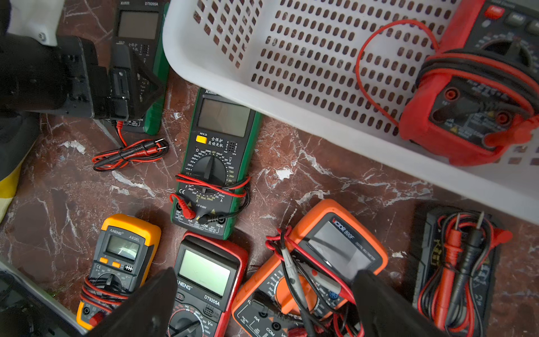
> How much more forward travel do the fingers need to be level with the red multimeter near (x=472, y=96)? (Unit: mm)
99 millimetres
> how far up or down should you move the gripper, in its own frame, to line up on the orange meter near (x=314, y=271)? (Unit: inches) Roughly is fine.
3 inches down
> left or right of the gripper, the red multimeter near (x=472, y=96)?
Right
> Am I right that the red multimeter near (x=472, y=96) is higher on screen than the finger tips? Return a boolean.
True
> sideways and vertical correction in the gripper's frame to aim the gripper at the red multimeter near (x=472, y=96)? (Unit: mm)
167 millimetres right, 69 millimetres up
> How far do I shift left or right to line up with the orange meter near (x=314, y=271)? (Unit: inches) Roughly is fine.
2 inches right
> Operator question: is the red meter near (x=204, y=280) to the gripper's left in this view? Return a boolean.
True
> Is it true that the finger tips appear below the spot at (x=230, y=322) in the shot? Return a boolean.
False
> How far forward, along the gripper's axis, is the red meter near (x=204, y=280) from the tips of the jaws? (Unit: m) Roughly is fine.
0.09 metres
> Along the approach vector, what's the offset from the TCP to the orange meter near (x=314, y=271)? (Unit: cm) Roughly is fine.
6 centimetres
